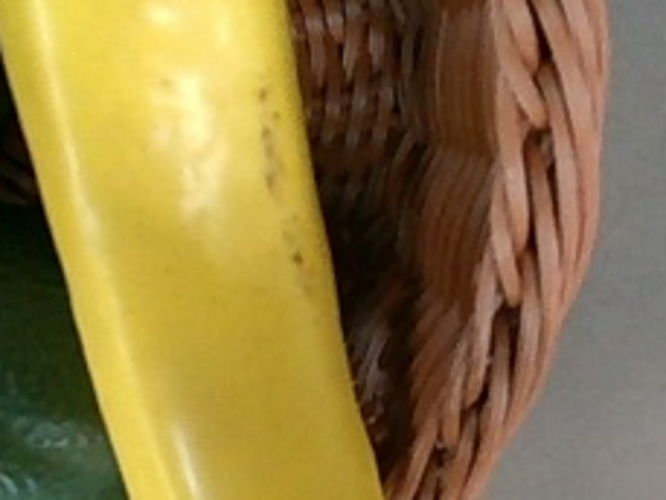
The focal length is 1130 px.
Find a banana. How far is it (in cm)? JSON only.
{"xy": [178, 213], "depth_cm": 13.9}
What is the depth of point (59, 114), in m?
0.135
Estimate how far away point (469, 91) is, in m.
0.166
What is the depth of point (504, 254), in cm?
15.9
